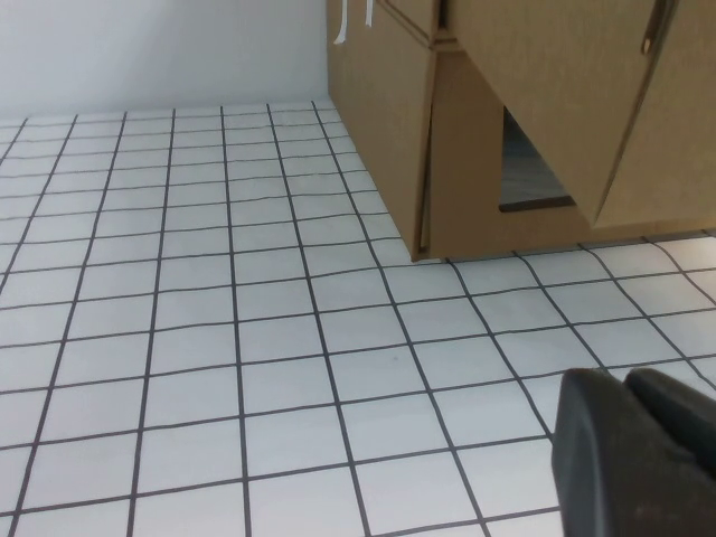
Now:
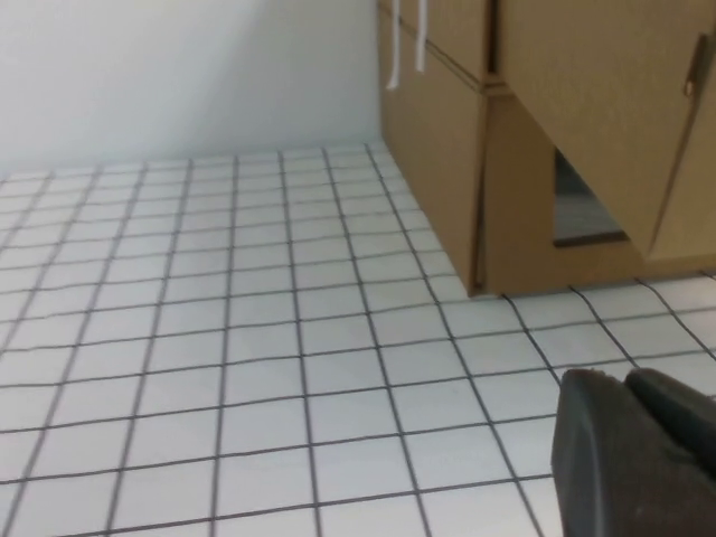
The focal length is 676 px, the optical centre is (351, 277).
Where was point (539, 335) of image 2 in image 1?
[482, 300]
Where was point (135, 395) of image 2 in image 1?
[55, 363]
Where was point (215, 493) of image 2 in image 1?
[137, 469]
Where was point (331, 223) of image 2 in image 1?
[273, 183]
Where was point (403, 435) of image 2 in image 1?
[339, 405]
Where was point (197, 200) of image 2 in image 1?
[130, 156]
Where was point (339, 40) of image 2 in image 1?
out of view
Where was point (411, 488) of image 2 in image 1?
[345, 459]
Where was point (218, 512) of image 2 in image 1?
[140, 489]
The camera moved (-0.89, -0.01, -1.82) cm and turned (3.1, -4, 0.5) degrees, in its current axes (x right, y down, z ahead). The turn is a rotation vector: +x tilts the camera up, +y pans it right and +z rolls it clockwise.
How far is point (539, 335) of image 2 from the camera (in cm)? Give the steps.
Same point in image 1: (482, 300)
Lens distortion: small
Without the rotation = (482, 300) rotated by (-3.1, 4, -0.5) degrees = (533, 336)
Shift in x = 533 - 539 = -6 px, too small to triangulate
Depth ~ 43.0 cm
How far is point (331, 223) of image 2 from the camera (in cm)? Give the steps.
Same point in image 1: (273, 183)
Lens distortion: small
Without the rotation = (273, 183) rotated by (-3.1, 4, -0.5) degrees = (320, 221)
Shift in x = 320 - 331 = -11 px
Pixels from centre = 320 - 351 = -31 px
Depth = (focal length * move right - pixels from centre * move ahead) / shift = (676 * (-0.89) - (-31) * (-1.82)) / (-11) = (-601.64 - 56.42) / (-11) = -658.06 / (-11) = 59.8 cm
